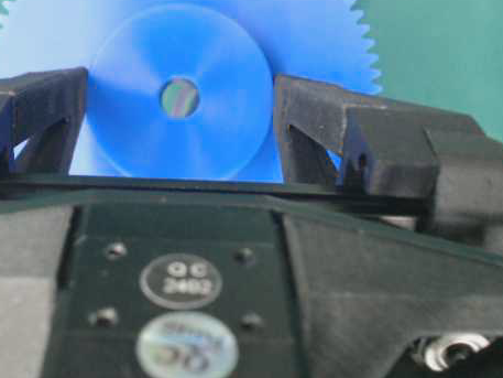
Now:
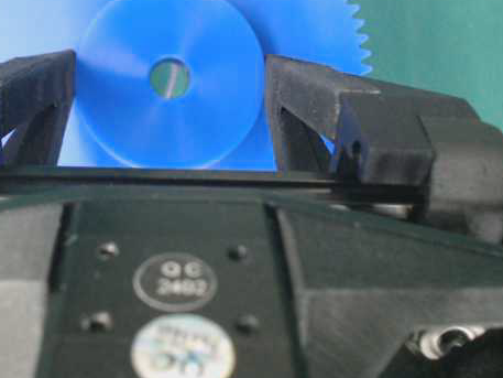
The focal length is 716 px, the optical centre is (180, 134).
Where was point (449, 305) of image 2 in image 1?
moved
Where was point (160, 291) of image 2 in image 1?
moved
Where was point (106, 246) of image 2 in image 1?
moved
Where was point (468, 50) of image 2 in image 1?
out of view
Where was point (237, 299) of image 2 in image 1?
moved
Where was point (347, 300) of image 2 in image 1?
moved
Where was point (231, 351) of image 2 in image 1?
moved
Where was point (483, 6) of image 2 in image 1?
out of view
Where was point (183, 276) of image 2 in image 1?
moved
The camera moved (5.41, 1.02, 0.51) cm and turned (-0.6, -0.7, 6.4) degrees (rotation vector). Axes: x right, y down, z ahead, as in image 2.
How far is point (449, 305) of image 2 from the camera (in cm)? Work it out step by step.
Same point in image 1: it moved, so can't triangulate
Estimated depth ~ 8.5 cm
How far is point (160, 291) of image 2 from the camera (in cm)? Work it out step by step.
Same point in image 1: it moved, so can't triangulate
Estimated depth ~ 8.1 cm
